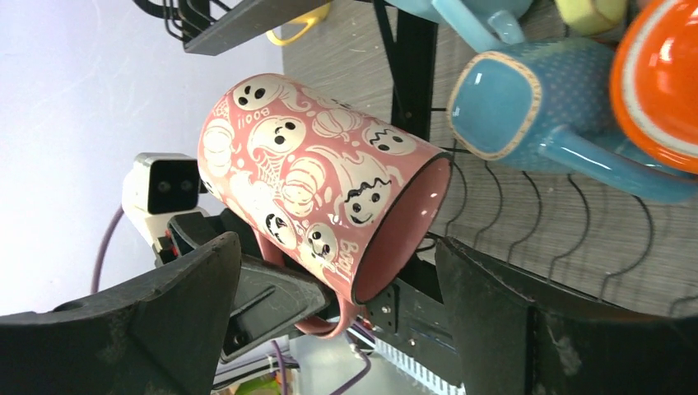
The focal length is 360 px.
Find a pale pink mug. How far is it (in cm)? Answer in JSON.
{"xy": [332, 181], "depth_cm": 15.2}
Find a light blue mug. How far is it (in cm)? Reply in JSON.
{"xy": [532, 119], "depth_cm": 16.2}
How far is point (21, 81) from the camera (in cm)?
54.7
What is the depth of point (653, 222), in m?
0.215
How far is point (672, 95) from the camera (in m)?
0.134
